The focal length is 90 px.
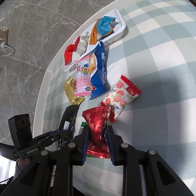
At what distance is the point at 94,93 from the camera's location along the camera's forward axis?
18.1 centimetres

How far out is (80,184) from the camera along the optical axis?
156 mm

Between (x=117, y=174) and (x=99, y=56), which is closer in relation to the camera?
(x=117, y=174)

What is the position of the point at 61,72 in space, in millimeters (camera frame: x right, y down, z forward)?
(-193, -138, 452)

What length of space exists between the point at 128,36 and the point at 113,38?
1.45 inches

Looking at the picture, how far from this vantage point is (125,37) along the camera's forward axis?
0.613 feet

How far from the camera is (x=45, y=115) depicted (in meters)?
0.47

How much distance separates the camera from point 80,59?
0.26 m

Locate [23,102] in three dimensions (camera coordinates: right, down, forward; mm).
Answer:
(-495, 19, 468)

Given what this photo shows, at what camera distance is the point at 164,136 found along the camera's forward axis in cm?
8.9

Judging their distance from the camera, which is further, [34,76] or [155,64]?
[34,76]

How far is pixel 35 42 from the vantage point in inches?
14.58

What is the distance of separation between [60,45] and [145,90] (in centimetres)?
49.7

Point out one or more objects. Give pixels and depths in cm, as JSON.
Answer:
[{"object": "red snack packet", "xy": [96, 128], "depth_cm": 10.9}, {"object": "checked tablecloth", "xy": [172, 75], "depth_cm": 10.0}]

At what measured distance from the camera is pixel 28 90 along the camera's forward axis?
1.678 ft

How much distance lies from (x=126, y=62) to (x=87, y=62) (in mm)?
116

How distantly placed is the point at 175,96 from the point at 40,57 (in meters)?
0.68

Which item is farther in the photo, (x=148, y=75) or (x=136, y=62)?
(x=136, y=62)
